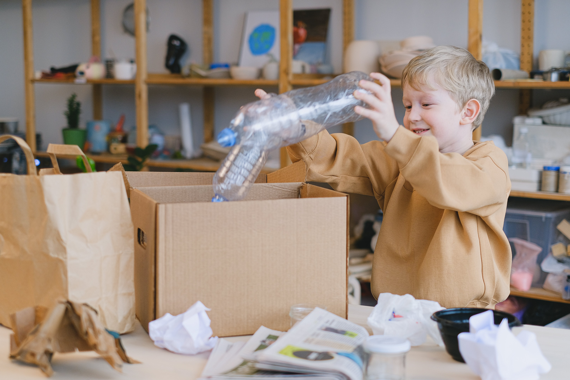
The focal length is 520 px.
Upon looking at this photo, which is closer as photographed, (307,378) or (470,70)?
(307,378)

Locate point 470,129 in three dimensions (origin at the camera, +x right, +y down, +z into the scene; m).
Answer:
(0.40, -0.13, 1.13)

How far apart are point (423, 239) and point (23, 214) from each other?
0.75 m

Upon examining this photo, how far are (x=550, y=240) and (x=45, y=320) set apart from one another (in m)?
1.99

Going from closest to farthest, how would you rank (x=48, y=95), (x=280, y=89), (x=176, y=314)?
1. (x=176, y=314)
2. (x=280, y=89)
3. (x=48, y=95)

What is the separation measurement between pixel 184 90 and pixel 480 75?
2418mm

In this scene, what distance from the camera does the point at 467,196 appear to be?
0.89 metres

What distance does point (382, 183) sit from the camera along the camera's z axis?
1.19 m

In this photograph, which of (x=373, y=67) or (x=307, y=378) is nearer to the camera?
(x=307, y=378)

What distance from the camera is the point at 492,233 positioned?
1047mm

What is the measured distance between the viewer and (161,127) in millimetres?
3342

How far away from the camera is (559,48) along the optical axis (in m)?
2.33

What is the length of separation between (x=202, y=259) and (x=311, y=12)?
2.35m

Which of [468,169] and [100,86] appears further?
[100,86]

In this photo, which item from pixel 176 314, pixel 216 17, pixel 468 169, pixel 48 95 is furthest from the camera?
pixel 48 95

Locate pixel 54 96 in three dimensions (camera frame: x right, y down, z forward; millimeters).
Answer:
(-1625, -658, 3674)

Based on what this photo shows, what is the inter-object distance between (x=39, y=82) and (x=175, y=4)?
1.07 metres

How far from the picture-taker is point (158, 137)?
10.0 feet

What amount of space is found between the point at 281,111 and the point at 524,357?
1.78ft

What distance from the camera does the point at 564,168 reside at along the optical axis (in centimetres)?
201

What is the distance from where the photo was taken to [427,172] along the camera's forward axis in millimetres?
858

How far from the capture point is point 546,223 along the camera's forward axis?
2.09 metres

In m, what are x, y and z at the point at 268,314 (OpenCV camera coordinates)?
(-0.02, 0.19, 0.79)
